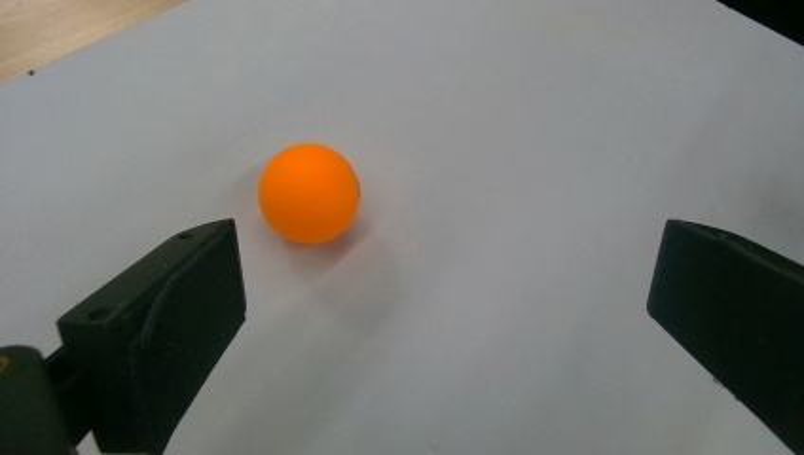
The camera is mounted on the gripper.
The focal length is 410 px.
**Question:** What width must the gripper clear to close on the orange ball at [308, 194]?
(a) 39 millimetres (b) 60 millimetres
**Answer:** (a) 39 millimetres

